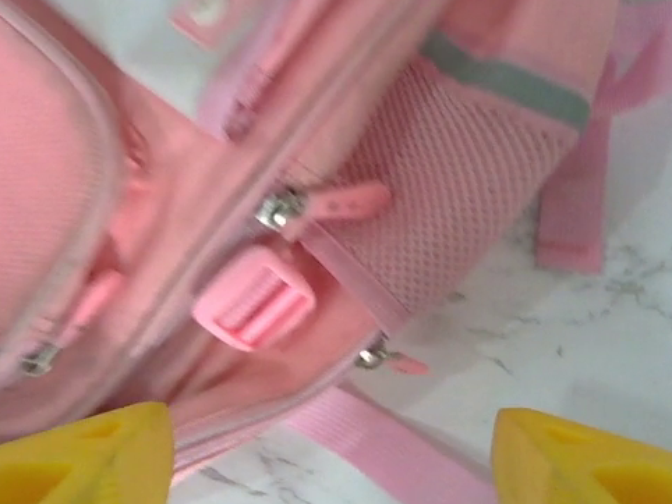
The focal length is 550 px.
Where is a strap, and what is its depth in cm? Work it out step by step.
Location: (420, 469)
Edge pixels: (391, 495), (429, 438)
Apparent size = √((429 - 391)² + (495 - 438)²) = 69 px
Actual size ≈ 2.7 cm
Distance from the camera = focal length × actual size / apparent size = 550 × 2.7 / 69 = 21.5 cm
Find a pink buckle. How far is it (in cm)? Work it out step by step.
Location: (253, 302)
Edge pixels: (220, 339), (293, 266)
Apparent size = √((293 - 220)² + (339 - 266)²) = 103 px
Actual size ≈ 3.3 cm
Distance from the camera = focal length × actual size / apparent size = 550 × 3.3 / 103 = 17.6 cm
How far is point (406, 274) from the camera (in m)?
0.169
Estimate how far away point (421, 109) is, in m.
0.174
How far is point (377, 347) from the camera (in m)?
0.179
